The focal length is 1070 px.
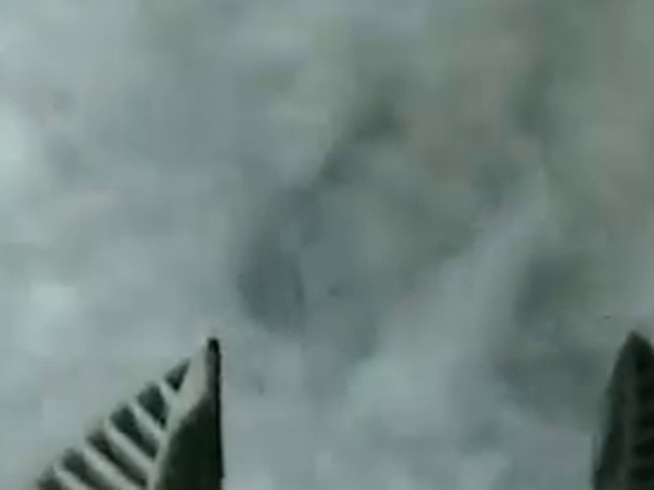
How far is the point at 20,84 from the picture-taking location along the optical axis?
146mm

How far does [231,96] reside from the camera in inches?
5.67

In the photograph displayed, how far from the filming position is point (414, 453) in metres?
0.14

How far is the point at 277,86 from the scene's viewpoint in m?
0.14

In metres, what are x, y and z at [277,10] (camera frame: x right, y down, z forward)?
(-0.007, -0.031, 0.143)

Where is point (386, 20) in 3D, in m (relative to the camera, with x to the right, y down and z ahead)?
(0.008, -0.030, 0.142)

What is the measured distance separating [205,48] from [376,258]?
3.6 centimetres

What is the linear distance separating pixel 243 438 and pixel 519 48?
6.4 centimetres

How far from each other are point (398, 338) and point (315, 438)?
1.8 centimetres

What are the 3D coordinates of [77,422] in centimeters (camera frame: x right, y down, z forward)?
(-3.4, 2.4, 14.8)

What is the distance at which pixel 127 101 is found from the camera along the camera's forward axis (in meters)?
0.14

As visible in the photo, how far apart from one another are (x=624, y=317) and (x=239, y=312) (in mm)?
51

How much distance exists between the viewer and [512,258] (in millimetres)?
141

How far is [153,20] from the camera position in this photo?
0.474ft

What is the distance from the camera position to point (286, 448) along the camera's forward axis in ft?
0.48

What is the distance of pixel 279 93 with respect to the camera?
0.470ft
